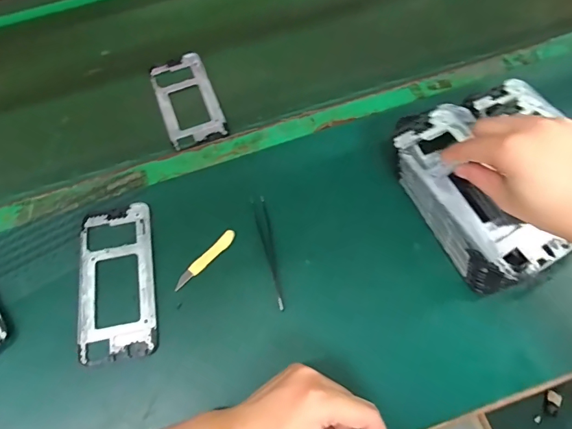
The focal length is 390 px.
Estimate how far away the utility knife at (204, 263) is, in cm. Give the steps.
Edges: (174, 289), (234, 231)
Actual size across the line of sight ~ 8.6 cm
Size in pixels = sqrt((234 - 174)**2 + (289 - 231)**2) = 83 px
Distance from the camera = focal length * actual size / size in pixels = 390 * 8.6 / 83 = 40.4 cm
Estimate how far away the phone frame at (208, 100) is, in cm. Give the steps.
Edges: (183, 54), (213, 139)
Actual size across the line of sight ~ 12.2 cm
Size in pixels = sqrt((213 - 183)**2 + (139 - 54)**2) = 90 px
Distance from the camera = focal length * actual size / size in pixels = 390 * 12.2 / 90 = 52.9 cm
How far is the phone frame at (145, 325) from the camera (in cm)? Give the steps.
Edges: (112, 211), (116, 359)
Actual size across the line of sight ~ 15.2 cm
Size in pixels = sqrt((116 - 112)**2 + (359 - 211)**2) = 148 px
Distance from the camera = focal length * actual size / size in pixels = 390 * 15.2 / 148 = 40.1 cm
